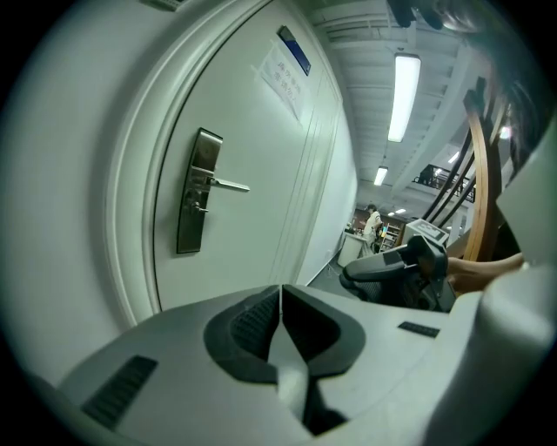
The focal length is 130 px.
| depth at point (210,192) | 32.6 centimetres |
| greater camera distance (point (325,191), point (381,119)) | point (381,119) |
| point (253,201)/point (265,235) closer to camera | point (253,201) |
